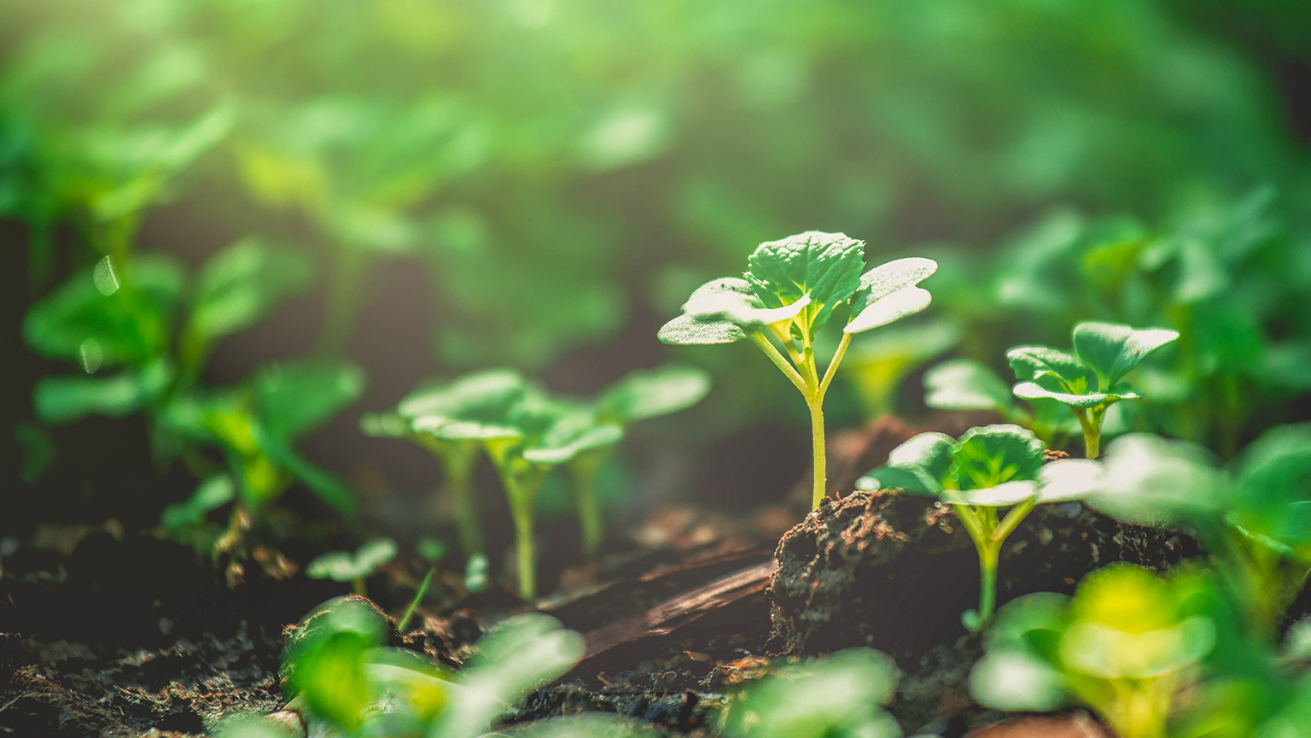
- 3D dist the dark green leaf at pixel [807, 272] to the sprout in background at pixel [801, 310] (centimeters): 0.8
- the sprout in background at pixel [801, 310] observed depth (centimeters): 12.5
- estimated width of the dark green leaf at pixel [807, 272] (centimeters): 1.6
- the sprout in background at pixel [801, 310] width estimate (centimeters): 3.7
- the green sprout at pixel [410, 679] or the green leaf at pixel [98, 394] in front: green sprout
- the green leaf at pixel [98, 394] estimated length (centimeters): 2.5
